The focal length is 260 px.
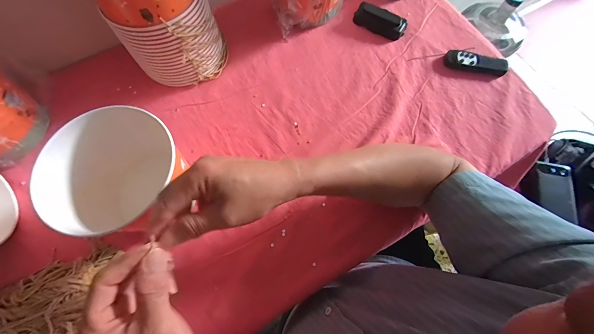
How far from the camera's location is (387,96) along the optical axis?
1.645 feet

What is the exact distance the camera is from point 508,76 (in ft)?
1.714

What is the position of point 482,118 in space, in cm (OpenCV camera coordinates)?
(34.6, -9.1, 49.0)

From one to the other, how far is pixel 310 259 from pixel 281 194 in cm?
18.8

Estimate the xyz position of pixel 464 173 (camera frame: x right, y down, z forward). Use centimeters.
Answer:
(21.5, 0.9, 33.7)

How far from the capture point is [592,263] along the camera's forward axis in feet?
0.693

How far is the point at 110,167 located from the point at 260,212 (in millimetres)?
318

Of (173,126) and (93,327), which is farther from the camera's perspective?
(173,126)

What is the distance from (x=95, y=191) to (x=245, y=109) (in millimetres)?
274

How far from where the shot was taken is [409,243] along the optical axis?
23.61 inches

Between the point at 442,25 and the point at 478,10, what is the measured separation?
2.769ft

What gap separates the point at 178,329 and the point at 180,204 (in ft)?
0.353

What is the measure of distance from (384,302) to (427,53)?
47.9cm

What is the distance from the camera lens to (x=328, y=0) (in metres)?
0.514

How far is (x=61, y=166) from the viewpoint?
1.075ft

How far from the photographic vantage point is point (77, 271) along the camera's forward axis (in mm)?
374

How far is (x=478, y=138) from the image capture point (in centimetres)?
47.6

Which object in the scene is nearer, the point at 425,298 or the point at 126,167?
the point at 425,298

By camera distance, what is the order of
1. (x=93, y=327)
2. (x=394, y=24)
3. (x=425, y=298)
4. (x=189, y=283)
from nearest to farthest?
(x=93, y=327), (x=425, y=298), (x=189, y=283), (x=394, y=24)

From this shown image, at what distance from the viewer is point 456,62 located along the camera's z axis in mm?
524

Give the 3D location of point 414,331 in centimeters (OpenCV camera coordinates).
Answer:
(11.5, 16.1, 25.7)

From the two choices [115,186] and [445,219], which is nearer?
[445,219]

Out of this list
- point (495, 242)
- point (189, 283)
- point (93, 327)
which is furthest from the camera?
point (189, 283)
